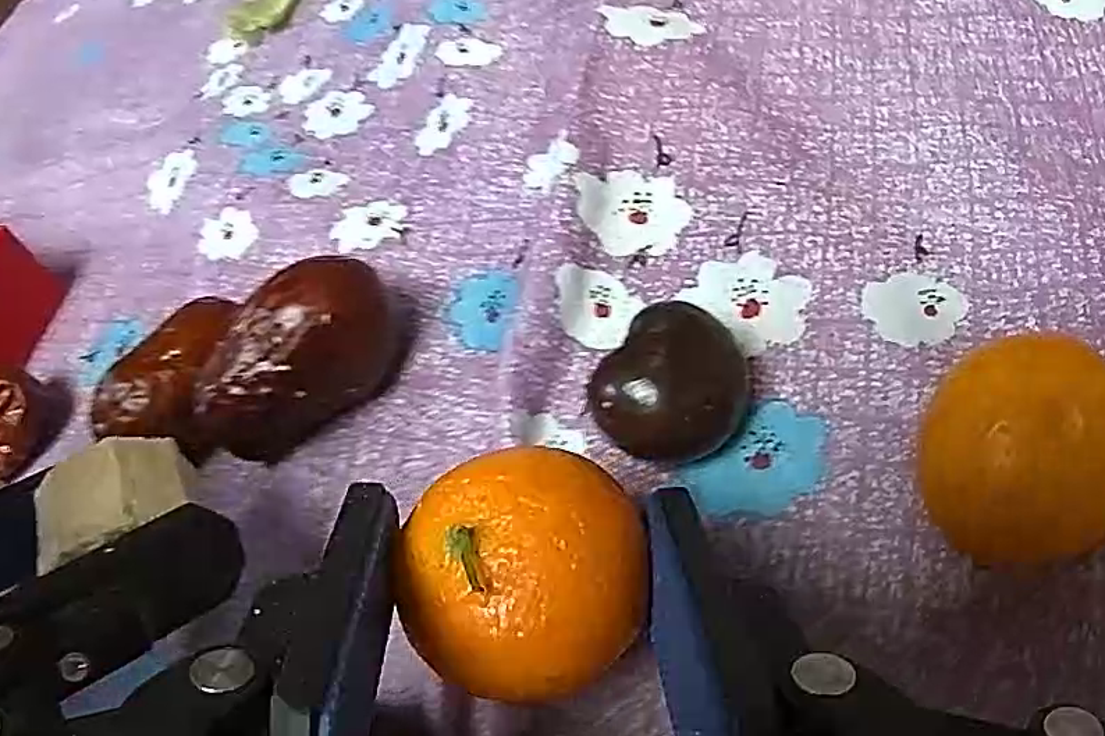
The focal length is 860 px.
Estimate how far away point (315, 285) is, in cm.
17.4
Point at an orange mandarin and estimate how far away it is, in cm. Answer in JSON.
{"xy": [521, 573], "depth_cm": 10.3}
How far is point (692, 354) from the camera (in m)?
0.142
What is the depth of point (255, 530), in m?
0.175
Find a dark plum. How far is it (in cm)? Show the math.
Pixel: (667, 381)
Edges: (625, 453), (725, 326)
Size in pixels = sqrt((725 - 625)^2 + (453 - 326)^2) = 162 px
Real size ≈ 2.8 cm
Distance from the camera = focal length * real size / size in pixels = 860 * 2.8 / 162 = 14.9 cm
